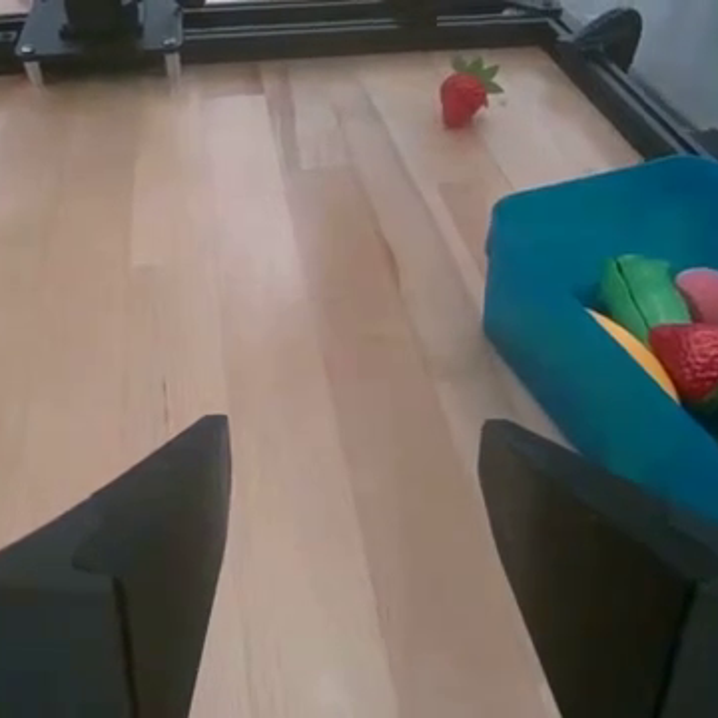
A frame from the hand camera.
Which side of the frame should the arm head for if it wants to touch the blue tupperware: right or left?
right
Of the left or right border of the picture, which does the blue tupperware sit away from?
left
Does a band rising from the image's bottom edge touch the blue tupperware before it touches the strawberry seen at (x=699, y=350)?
no
